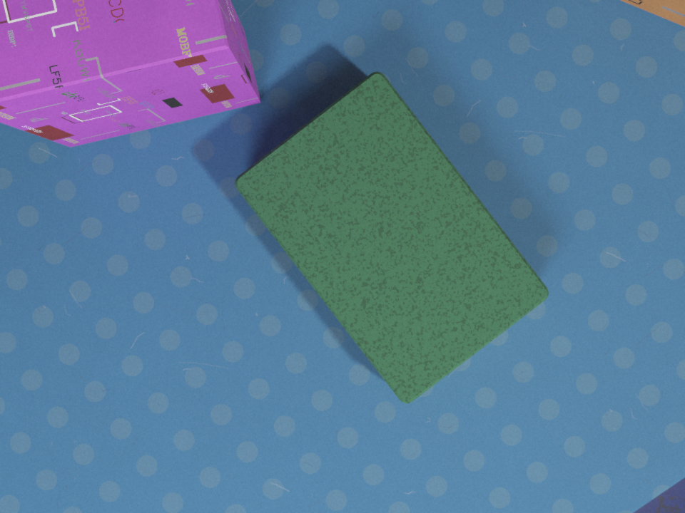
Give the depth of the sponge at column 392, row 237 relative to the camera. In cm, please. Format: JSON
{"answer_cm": 29.6}

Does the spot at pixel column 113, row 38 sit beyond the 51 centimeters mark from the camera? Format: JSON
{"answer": false}

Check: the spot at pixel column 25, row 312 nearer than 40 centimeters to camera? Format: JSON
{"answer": true}

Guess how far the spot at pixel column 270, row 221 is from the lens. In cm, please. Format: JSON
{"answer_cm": 29.6}

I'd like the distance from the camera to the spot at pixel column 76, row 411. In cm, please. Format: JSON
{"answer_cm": 32.2}

